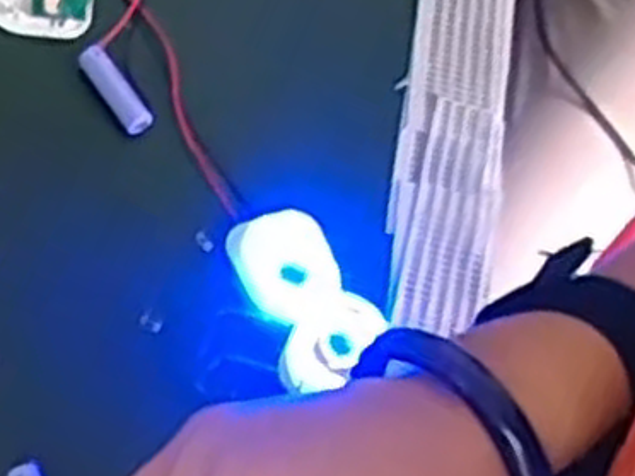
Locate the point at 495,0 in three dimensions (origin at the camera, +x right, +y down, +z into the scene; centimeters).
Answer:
(10.3, -13.8, 71.7)

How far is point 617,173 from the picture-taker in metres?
0.897

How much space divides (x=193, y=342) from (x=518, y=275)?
0.401 m

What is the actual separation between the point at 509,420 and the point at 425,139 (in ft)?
1.179

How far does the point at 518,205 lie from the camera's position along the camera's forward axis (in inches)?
36.17

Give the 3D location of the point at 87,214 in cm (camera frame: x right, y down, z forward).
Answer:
(-11.3, -1.2, 59.0)

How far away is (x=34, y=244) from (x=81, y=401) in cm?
8.2

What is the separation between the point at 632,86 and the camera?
89.7cm

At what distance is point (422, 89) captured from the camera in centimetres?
67.4

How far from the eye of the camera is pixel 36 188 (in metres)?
0.589

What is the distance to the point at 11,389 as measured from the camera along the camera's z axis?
1.768 feet

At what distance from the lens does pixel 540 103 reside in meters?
0.883

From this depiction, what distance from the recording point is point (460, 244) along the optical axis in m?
0.635

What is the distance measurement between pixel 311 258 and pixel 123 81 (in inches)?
5.22

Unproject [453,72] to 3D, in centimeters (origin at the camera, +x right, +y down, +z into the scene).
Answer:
(7.5, -9.3, 68.8)

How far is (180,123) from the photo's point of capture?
25.00 inches
